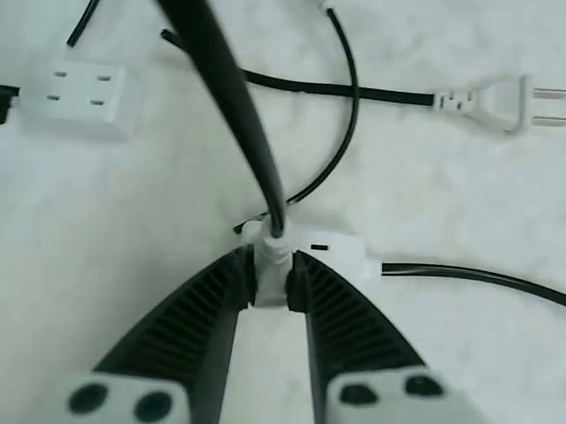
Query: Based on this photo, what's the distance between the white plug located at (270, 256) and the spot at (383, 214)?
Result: 6.9 centimeters
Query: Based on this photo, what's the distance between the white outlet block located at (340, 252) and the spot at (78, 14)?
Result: 18.0 centimeters
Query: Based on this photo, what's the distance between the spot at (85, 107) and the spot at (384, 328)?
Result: 15.5 centimeters
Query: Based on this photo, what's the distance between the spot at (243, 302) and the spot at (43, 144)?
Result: 13.9 centimeters
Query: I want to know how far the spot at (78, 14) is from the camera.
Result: 20.4 centimeters
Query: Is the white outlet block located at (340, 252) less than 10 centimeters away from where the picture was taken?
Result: no
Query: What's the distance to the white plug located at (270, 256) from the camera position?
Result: 12.3 centimeters
